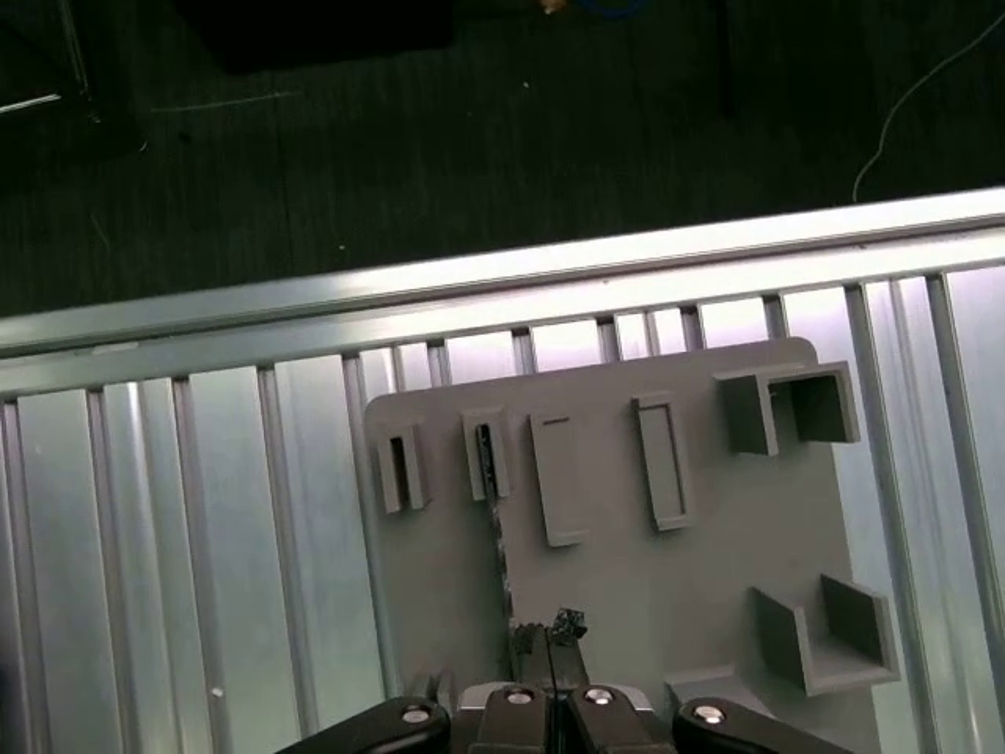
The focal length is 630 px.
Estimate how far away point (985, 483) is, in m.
0.289
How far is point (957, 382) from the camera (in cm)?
29.2
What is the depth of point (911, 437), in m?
0.290
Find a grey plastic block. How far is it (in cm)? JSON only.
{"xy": [850, 655], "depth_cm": 25.3}
